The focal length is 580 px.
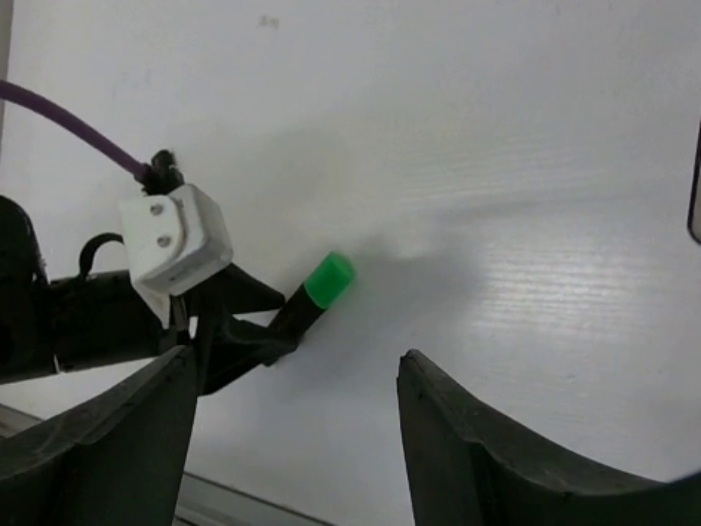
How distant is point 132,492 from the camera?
0.316 feet

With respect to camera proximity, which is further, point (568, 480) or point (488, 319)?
point (488, 319)

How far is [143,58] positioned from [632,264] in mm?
515

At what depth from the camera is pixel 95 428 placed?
0.088m

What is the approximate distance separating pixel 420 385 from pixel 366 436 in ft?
0.932

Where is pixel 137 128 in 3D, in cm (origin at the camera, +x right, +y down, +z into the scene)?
(-22.1, -14.0, 59.5)

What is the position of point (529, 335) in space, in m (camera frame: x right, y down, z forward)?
(0.099, 0.041, 0.327)

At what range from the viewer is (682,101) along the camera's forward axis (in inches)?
11.60

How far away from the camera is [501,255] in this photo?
34.2 centimetres

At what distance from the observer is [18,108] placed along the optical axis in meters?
0.788

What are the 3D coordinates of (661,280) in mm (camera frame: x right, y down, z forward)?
(152, 9, 291)

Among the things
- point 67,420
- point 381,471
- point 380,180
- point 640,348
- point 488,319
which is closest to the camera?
point 67,420

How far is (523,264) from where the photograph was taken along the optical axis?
334 mm

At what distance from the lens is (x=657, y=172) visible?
11.73 inches

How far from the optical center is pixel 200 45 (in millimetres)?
542

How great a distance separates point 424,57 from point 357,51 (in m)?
0.058

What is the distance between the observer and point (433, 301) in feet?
1.201

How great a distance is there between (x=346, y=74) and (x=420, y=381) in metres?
0.351

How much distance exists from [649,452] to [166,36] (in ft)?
1.781

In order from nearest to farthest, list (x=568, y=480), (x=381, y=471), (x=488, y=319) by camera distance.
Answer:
(x=568, y=480)
(x=488, y=319)
(x=381, y=471)

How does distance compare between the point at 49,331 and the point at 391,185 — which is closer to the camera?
the point at 49,331

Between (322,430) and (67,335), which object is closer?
(67,335)

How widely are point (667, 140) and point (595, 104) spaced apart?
0.042 meters
